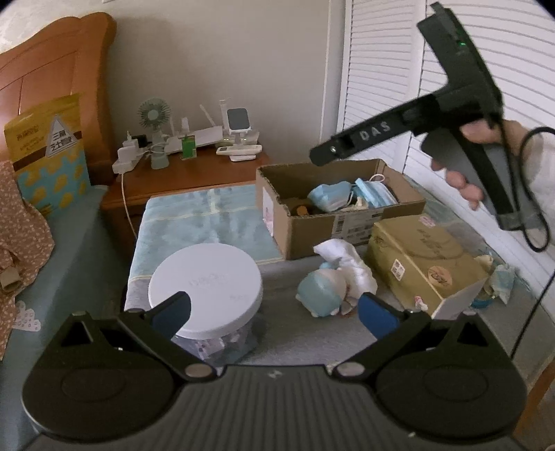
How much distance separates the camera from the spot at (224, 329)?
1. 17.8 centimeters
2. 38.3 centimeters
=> 1. 17.8 centimeters
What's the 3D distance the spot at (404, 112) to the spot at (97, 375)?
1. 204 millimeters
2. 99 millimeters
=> 1. 204 millimeters
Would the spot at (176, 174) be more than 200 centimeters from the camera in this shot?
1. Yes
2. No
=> 2. No
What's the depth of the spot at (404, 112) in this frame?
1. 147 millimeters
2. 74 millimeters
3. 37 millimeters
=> 1. 147 millimeters
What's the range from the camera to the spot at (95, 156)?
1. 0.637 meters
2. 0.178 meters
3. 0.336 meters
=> 1. 0.637 meters
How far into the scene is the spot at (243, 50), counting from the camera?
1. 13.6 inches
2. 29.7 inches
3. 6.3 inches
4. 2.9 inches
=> 2. 29.7 inches
